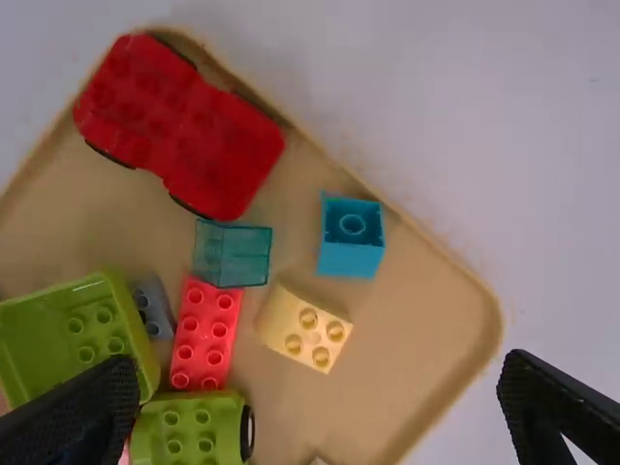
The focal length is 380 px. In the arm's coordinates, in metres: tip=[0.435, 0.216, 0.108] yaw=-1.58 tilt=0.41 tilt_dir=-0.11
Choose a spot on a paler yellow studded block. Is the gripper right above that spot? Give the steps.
Paler yellow studded block: at (295, 326)
Going straight down, the gripper lands at: (310, 285)
Offset right in the picture ≈ -0.008 m
Offset up in the picture ≈ -0.019 m
Picture right, in the arm's axes = (cos(yaw), sin(yaw)) = (cos(-1.58), sin(-1.58)) = (-0.009, -1.000)
Picture up, in the arm's axes = (-sin(yaw), cos(yaw)) = (1.000, -0.009)
Move = offset right · picture right + offset up · picture up = -0.008 · (-0.009, -1.000) + (-0.019) · (1.000, -0.009) = (-0.019, 0.008) m
Target = tip + move = (0.435, 0.216) + (-0.019, 0.008) = (0.416, 0.224) m
Distance to move = √((-0.019)² + 0.008²) = 0.021 m
Lined up (within 0.02 m)? 0.021 ≥ 0.02, so no
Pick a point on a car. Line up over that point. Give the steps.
Car: at (147, 111)
Going straight down, the gripper lands at: (310, 285)
Offset right in the picture ≈ -0.080 m
Offset up in the picture ≈ 0.091 m
Picture right, in the arm's axes = (cos(yaw), sin(yaw)) = (cos(-1.58), sin(-1.58)) = (-0.009, -1.000)
Picture up, in the arm's axes = (-sin(yaw), cos(yaw)) = (1.000, -0.009)
Move = offset right · picture right + offset up · picture up = -0.080 · (-0.009, -1.000) + 0.091 · (1.000, -0.009) = (0.092, 0.079) m
Target = tip + move = (0.435, 0.216) + (0.092, 0.079) = (0.527, 0.295) m
Distance to move = √(0.092² + 0.079²) = 0.121 m
Already lined up (within 0.02 m)? 0.121 ≥ 0.02, so no
